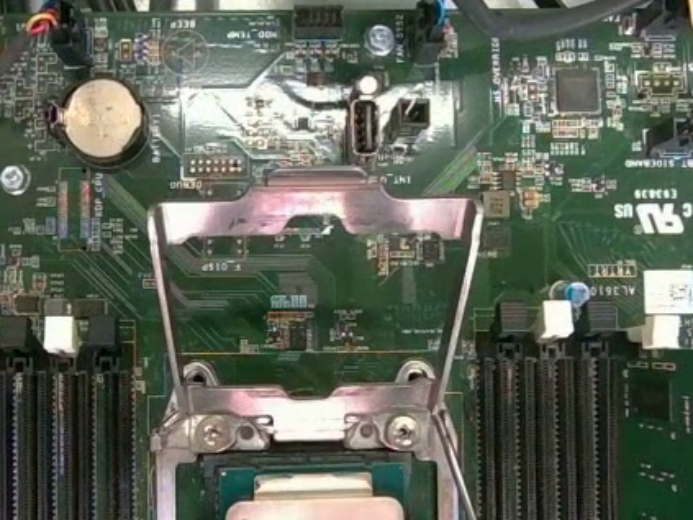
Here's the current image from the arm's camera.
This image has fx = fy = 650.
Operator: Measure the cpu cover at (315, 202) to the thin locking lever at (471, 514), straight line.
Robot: Around 88 millimeters
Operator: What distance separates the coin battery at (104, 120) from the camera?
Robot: Around 159 millimeters
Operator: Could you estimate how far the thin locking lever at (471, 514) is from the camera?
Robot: Around 163 millimeters
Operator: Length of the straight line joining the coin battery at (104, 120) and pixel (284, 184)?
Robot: Around 48 millimeters
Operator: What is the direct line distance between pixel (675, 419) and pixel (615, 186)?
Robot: Around 61 millimeters
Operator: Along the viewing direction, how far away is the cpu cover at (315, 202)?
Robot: Around 167 millimeters
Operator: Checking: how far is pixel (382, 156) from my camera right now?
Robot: Around 171 millimeters
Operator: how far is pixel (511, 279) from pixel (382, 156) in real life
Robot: Around 46 millimeters
